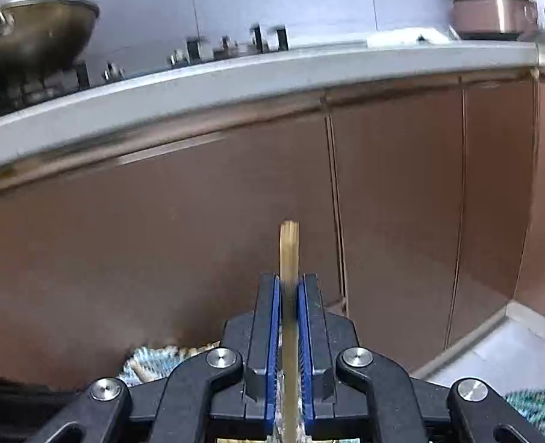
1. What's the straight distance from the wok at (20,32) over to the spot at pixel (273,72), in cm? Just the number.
39.4
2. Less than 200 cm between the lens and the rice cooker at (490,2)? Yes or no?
Yes.
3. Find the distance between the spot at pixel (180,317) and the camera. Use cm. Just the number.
48.9
